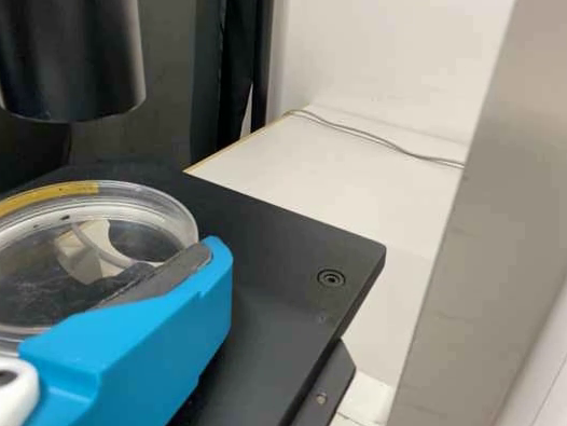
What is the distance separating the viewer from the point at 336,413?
17.6 centimetres

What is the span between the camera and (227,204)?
0.784ft

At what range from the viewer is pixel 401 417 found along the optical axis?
154 millimetres

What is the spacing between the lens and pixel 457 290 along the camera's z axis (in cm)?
11.9

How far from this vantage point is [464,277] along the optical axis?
0.382 ft

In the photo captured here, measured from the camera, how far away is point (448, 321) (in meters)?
0.12

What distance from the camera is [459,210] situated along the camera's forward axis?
0.11 metres
